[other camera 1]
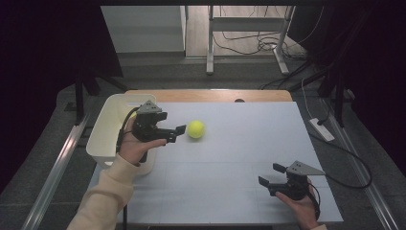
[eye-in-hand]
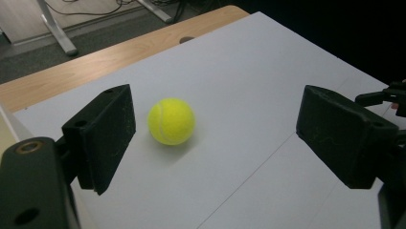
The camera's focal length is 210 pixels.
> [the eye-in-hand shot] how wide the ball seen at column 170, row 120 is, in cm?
6.3 centimeters
